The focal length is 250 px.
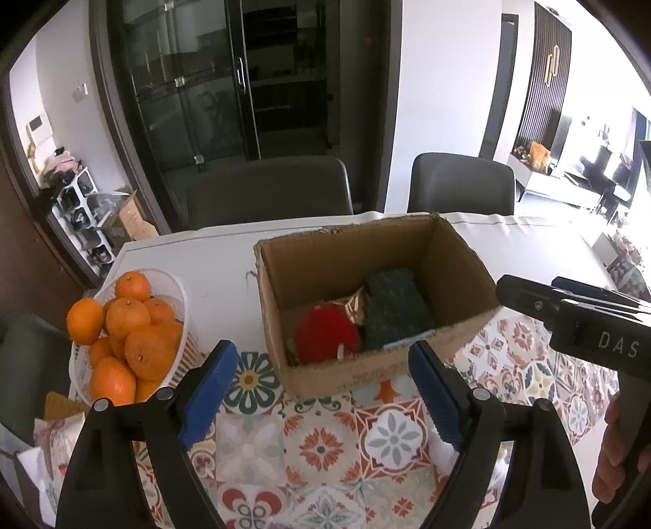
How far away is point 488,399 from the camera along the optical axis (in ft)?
0.211

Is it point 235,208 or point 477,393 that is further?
point 235,208

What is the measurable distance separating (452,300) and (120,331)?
17.38 inches

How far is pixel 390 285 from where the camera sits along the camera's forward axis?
1.076ft

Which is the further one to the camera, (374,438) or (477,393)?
(374,438)

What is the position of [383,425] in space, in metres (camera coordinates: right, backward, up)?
(0.077, -0.272, -0.189)

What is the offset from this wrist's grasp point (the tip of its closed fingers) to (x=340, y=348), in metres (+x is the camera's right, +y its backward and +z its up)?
(0.021, -0.146, -0.046)

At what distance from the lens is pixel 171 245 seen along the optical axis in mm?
497

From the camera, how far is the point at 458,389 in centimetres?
7.3

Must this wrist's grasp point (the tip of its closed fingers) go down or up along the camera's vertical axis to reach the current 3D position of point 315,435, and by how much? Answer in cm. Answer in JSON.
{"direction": "down", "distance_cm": 16.4}

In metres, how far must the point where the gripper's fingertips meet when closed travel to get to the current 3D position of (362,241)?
0.189

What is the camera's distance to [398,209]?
5.020 feet

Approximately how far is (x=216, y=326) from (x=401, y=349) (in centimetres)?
29.4

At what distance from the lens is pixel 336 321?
0.286 meters

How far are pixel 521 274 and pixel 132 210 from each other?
6.081 feet

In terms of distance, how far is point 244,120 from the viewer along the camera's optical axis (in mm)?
1084

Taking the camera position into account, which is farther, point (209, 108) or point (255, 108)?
point (255, 108)

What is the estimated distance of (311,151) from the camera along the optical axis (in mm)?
2361

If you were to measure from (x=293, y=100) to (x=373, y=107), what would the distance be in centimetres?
172.7

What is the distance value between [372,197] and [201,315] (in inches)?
54.86

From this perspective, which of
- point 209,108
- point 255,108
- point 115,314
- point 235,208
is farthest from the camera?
point 255,108

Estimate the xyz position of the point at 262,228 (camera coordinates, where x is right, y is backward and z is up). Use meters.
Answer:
(-0.128, -0.514, 0.102)

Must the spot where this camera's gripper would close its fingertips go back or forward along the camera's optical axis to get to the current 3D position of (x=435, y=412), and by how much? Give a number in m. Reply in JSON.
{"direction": "back", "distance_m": 0.051}

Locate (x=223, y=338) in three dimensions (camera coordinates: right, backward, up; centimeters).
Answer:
(-15.3, -35.6, -9.5)

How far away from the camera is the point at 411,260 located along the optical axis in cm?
34.9

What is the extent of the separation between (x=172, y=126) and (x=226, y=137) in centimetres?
35.2

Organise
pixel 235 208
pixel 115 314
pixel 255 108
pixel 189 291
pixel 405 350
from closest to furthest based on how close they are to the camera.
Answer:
1. pixel 405 350
2. pixel 115 314
3. pixel 189 291
4. pixel 235 208
5. pixel 255 108
